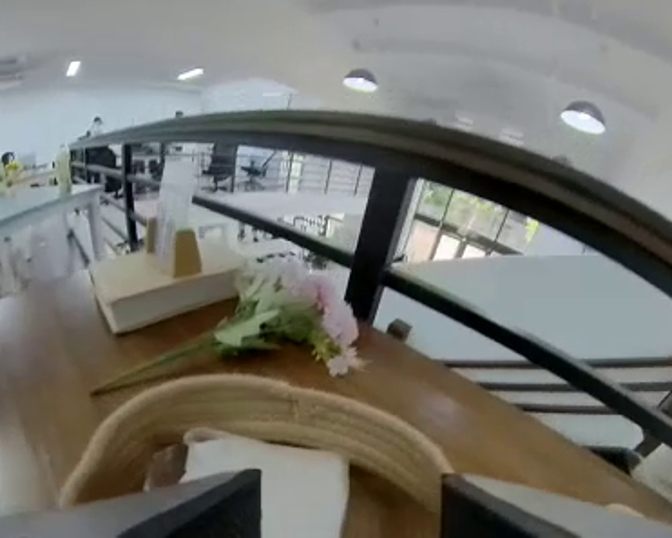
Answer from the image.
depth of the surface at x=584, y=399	112 centimeters
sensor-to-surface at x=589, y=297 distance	114 centimeters
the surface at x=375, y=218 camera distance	44 centimeters
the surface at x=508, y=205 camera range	32 centimeters
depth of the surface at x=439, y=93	518 centimeters
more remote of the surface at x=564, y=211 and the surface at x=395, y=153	the surface at x=395, y=153
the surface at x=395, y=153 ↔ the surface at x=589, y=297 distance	149 centimeters
